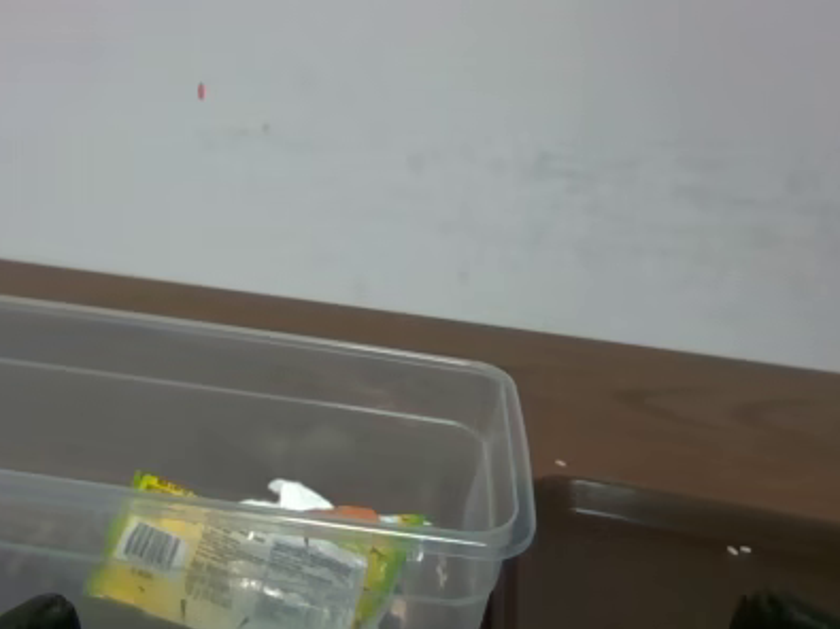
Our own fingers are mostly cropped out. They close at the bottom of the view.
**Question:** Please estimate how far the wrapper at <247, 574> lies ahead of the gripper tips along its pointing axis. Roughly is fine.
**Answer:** Approx. 11 centimeters.

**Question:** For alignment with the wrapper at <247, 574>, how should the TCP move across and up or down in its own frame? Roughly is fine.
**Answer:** Left by 6 centimeters; down by 9 centimeters.

